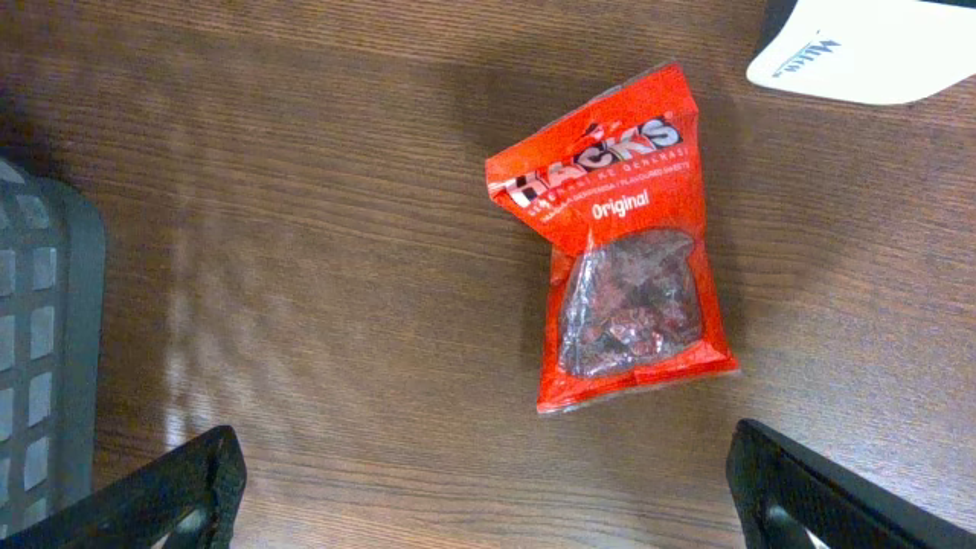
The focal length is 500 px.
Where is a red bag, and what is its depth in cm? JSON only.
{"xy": [598, 180], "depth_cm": 22.1}
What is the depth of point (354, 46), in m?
0.276
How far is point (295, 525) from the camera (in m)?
0.313
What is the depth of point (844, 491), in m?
0.069
